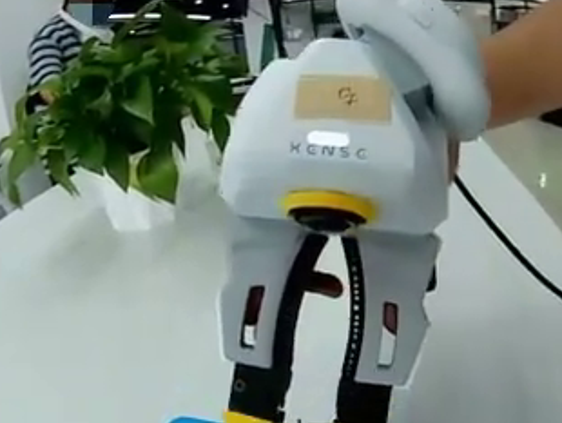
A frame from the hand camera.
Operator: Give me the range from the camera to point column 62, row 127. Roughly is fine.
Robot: 456 mm
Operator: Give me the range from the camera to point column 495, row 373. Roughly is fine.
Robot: 242 mm
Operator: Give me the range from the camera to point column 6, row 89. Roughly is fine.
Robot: 2265 mm
